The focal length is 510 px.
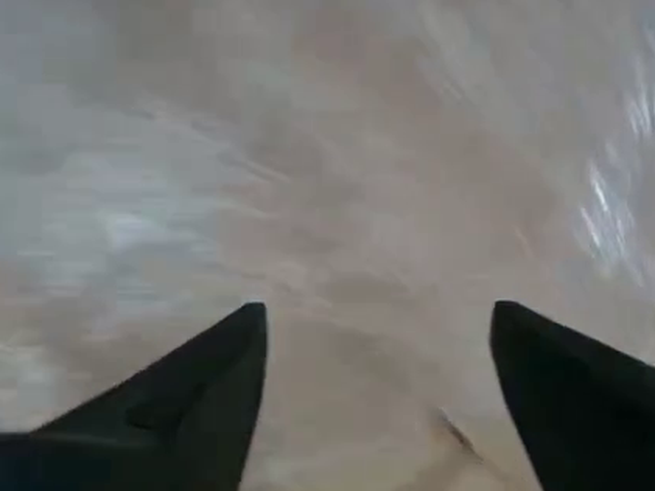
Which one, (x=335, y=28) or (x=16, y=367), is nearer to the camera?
(x=16, y=367)

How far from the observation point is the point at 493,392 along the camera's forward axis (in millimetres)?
171

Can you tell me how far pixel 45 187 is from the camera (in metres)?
0.161

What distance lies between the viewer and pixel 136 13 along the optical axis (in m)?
0.174

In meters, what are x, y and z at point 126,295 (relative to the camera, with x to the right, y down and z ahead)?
(-0.063, 0.016, 0.159)

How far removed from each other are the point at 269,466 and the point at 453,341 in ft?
0.237

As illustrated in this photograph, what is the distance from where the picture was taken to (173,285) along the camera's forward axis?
16.2 centimetres

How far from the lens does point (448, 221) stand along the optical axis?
0.178 m

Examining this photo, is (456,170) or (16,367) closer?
(16,367)

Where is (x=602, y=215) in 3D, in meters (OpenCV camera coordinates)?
(0.104, -0.011, 0.187)

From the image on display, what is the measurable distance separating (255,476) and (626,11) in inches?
8.94

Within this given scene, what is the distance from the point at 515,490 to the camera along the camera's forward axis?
16.7cm

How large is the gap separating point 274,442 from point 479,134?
0.129 m

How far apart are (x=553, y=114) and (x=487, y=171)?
0.037 metres

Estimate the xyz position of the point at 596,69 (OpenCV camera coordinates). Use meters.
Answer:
(0.107, -0.070, 0.196)

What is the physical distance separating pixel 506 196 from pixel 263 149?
0.291 feet

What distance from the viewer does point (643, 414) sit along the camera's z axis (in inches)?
2.44

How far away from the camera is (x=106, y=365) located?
0.510 feet

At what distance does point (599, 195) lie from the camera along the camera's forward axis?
18.8cm

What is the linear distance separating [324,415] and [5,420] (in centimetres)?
9.4
